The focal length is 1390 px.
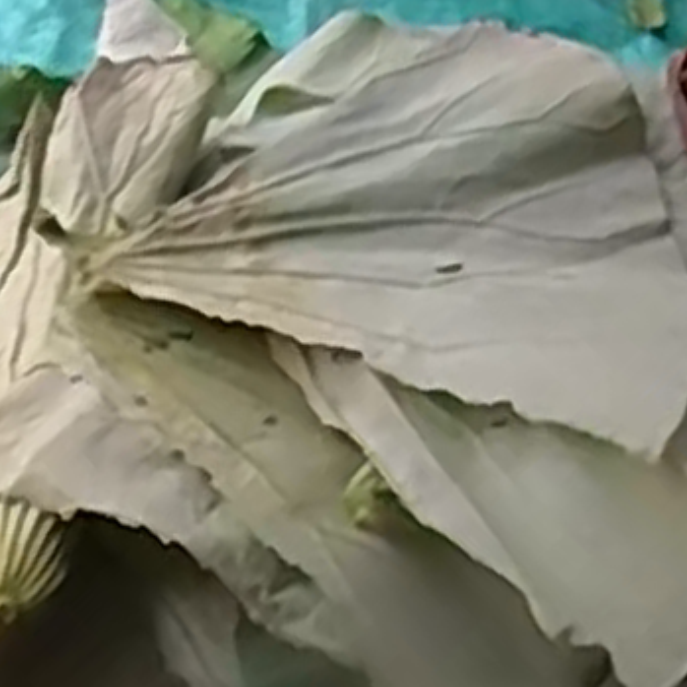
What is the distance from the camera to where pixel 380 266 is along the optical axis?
614 mm

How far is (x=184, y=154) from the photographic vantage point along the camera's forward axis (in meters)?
0.72

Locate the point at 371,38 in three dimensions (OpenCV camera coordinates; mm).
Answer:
(15, -178, 819)

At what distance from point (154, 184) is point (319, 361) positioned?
166mm

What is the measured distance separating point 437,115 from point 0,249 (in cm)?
23.9

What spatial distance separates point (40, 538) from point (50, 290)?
5.05 inches

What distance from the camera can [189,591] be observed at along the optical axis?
596 millimetres

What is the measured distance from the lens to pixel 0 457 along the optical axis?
1.921ft

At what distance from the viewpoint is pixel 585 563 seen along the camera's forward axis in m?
0.52

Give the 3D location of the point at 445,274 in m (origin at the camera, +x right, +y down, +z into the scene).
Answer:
(0.043, -0.030, 0.617)

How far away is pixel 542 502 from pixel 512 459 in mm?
21

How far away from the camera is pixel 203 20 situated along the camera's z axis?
111.6cm

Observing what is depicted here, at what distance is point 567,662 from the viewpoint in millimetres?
565

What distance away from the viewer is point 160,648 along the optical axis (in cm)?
60.0

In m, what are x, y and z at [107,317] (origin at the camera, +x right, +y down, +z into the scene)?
(-0.105, -0.011, 0.610)

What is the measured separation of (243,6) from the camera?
1.14 m
